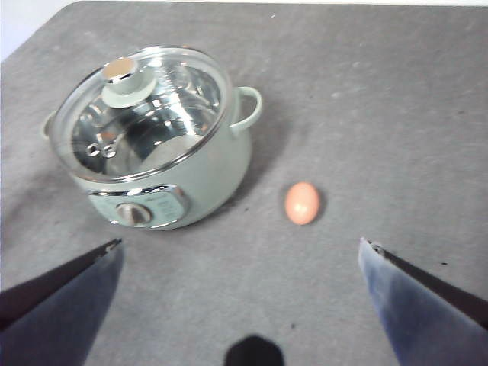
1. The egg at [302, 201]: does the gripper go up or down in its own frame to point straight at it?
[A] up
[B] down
[B] down
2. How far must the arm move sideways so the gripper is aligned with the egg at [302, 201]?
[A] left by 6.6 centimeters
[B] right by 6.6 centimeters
[B] right by 6.6 centimeters
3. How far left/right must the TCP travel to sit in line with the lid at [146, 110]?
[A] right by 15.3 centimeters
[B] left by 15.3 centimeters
[B] left by 15.3 centimeters
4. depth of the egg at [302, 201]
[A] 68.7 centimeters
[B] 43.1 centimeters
[B] 43.1 centimeters
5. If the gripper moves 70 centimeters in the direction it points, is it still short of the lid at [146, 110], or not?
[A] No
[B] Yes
[A] No
